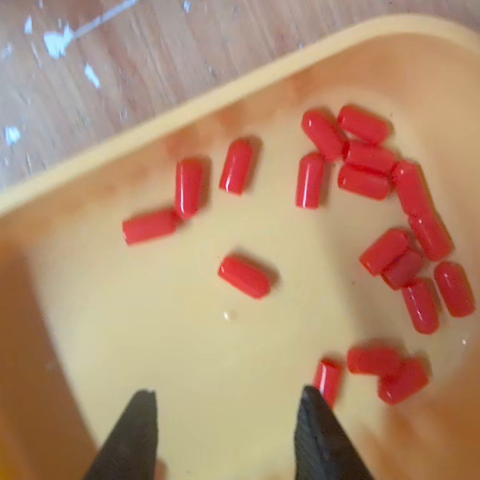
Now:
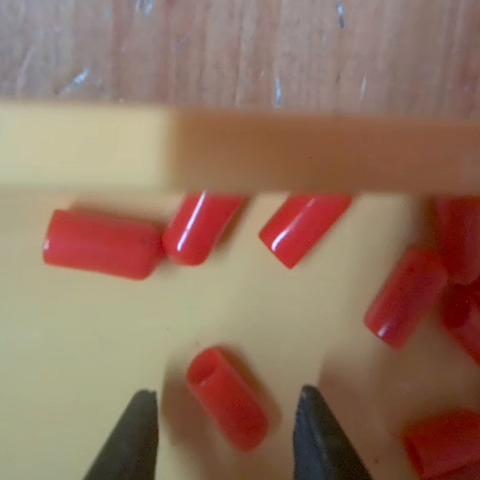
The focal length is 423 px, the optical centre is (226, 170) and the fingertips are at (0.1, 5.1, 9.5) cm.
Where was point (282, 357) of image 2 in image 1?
[266, 244]
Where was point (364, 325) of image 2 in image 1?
[299, 207]
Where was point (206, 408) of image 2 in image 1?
[233, 287]
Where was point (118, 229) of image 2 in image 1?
[154, 217]
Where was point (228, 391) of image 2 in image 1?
[242, 273]
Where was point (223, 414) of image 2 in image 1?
[243, 285]
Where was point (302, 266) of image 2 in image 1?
[249, 192]
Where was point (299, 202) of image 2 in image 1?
[230, 157]
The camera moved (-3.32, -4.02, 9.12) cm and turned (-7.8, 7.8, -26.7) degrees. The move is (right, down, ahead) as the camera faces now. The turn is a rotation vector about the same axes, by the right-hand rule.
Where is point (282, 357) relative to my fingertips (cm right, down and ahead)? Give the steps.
Match in image 1: (266, 244)
Lens distortion: small
With the camera's turn undone = (266, 244) rotated by (7.8, -7.8, 26.7) degrees = (186, 184)
Shift in y = 184 − 357 = -173 px
Pixels from centre = 184 − 170 = 14 px
Depth = (focal length × move down − pixels from centre × move ahead) ÷ shift = (423 × (-4.02) − 14 × 9.12) ÷ (-173) = (-1700.46 − 127.68) ÷ (-173) = -1828.14 ÷ (-173) = 10.6 cm
Right of the camera ≈ 1.4 cm
Down from the camera ≈ 4.4 cm
Offset = (right, down, depth) − fingertips = (1.4, 4.4, 10.6) − (0.1, 5.1, 9.5) = (1.3, -0.7, 1.1) cm
Is that point where the fingertips would close? maybe
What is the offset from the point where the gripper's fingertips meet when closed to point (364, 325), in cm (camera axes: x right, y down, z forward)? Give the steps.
Match in image 1: (299, 207)
Lens distortion: small
With the camera's turn undone = (299, 207) rotated by (7.8, -7.8, 26.7) degrees = (232, 166)
Shift in y = 166 − 325 = -159 px
Pixels from centre = 166 − 170 = -4 px
Depth = (focal length × move down − pixels from centre × move ahead) ÷ shift = (423 × (-4.02) − (-4) × 9.12) ÷ (-159) = (-1700.46 − (-36.48)) ÷ (-159) = -1663.98 ÷ (-159) = 10.5 cm
Right of the camera ≈ 3.4 cm
Down from the camera ≈ 3.6 cm
Offset = (right, down, depth) − fingertips = (3.4, 3.6, 10.5) − (0.1, 5.1, 9.5) = (3.3, -1.5, 1.0) cm
Is that point where the fingertips would close? maybe
